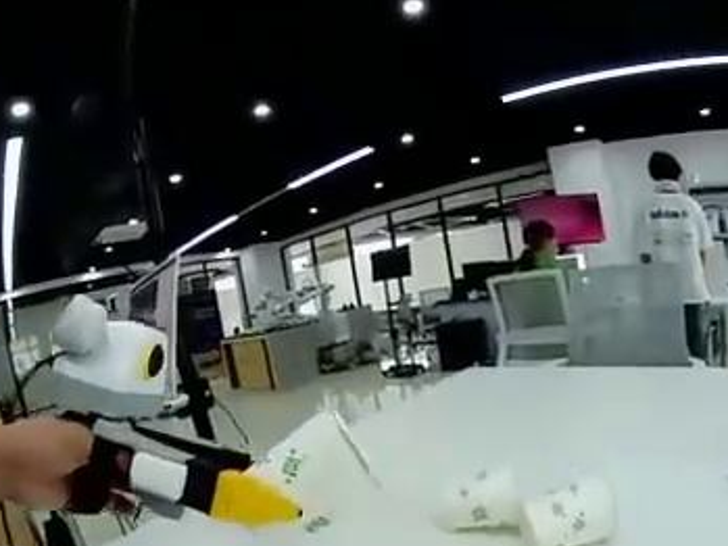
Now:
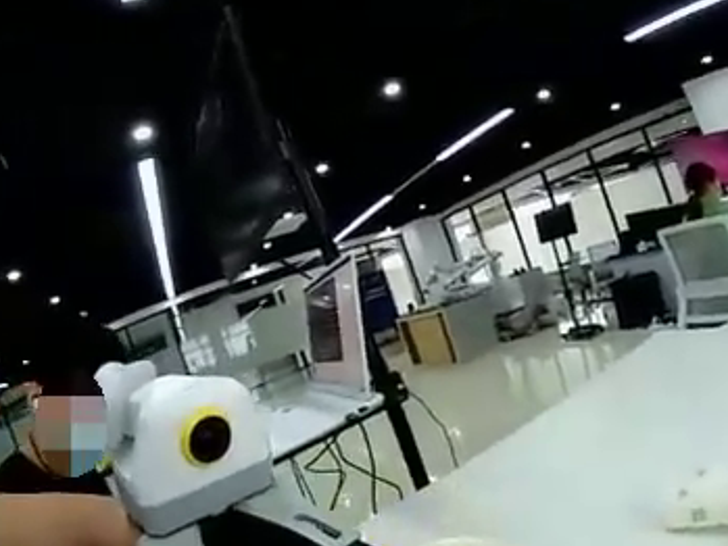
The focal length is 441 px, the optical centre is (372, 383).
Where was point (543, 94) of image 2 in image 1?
[406, 139]
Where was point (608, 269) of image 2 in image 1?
[436, 313]
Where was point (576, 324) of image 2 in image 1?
[398, 362]
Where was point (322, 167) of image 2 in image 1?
[175, 178]
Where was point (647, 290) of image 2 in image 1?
[473, 337]
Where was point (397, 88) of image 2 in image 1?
[267, 110]
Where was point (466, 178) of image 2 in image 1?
[312, 209]
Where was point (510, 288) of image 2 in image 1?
[336, 322]
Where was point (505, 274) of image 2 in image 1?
[334, 308]
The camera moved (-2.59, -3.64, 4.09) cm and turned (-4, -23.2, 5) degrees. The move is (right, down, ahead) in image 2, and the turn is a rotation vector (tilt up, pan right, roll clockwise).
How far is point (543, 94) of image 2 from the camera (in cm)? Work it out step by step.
In image 1: (406, 139)
Lens distortion: too large to triangulate
Depth ≈ 331.8 cm
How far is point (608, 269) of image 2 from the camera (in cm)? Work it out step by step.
In image 1: (436, 313)
Lens distortion: too large to triangulate
Depth ≈ 415.7 cm
